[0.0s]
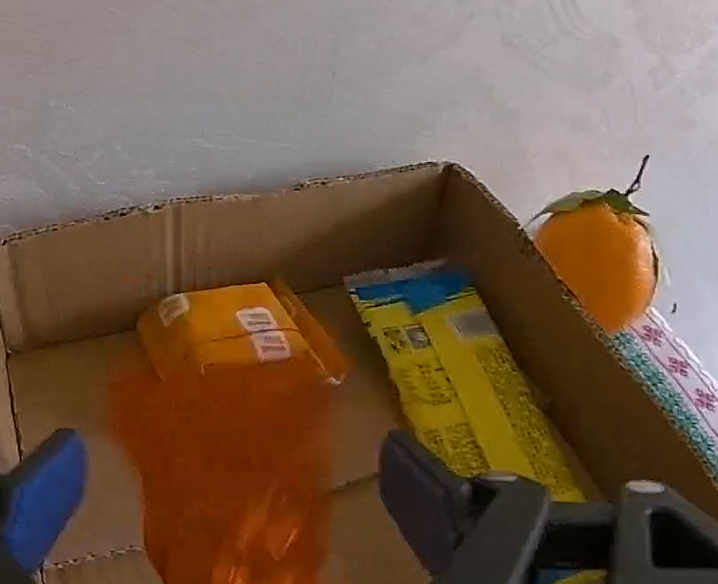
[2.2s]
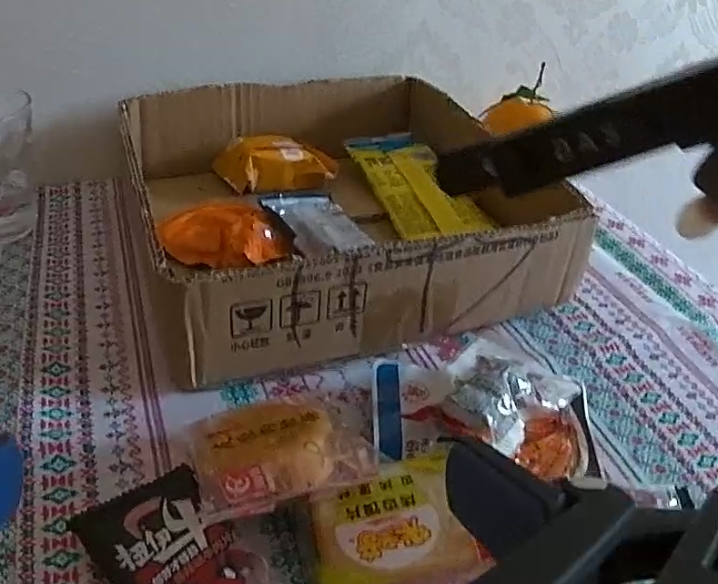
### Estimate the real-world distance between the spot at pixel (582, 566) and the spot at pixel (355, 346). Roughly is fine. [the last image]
28cm.

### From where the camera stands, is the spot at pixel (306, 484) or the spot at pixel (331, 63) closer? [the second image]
The spot at pixel (306, 484).

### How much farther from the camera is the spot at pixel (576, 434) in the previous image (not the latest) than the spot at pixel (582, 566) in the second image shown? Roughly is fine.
23cm.

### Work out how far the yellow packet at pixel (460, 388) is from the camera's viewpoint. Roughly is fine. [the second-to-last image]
31cm.

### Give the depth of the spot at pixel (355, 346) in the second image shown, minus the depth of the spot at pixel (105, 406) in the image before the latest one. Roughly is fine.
7cm.

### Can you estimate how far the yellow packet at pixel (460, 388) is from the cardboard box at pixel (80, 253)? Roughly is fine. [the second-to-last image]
18cm.

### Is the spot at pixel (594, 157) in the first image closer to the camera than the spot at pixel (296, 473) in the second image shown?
No.

